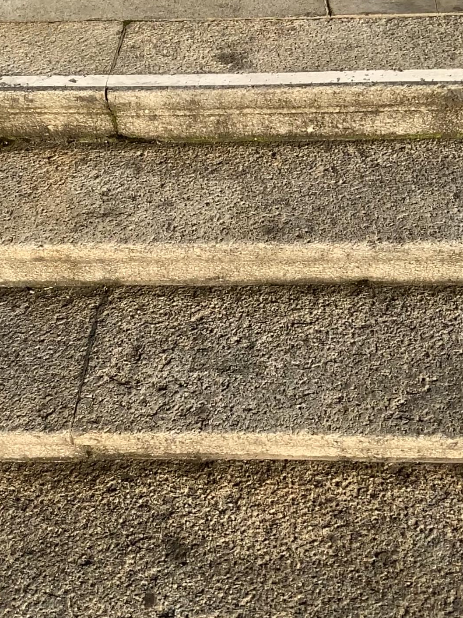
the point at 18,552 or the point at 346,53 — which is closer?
the point at 18,552

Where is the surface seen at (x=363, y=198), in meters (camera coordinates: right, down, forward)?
(0.25, -0.21, 1.32)

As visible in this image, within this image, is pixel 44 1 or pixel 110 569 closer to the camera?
pixel 110 569

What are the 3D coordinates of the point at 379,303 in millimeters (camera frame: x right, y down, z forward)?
(278, -11, 1310)

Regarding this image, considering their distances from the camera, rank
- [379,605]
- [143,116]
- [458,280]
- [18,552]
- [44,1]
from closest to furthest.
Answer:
[379,605]
[18,552]
[458,280]
[143,116]
[44,1]

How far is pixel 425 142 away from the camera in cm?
144

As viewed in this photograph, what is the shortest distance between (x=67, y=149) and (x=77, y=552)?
810 millimetres

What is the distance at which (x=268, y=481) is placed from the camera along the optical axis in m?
1.21

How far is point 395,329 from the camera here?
4.14ft

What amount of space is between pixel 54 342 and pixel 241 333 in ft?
1.11

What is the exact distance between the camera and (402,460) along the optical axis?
3.99ft

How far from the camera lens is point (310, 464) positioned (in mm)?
1232

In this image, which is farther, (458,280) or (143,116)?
(143,116)

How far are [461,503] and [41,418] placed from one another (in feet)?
2.31

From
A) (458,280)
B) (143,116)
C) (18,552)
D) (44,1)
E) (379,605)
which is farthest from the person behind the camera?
(44,1)

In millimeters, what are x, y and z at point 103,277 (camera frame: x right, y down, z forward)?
(-245, -61, 1332)

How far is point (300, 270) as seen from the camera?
4.21 ft

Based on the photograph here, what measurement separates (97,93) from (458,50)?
77cm

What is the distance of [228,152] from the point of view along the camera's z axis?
4.77ft

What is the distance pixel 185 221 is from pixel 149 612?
65cm

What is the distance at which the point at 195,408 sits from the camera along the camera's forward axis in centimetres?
115

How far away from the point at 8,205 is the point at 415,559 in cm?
95

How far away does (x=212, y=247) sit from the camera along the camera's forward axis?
1.24 m
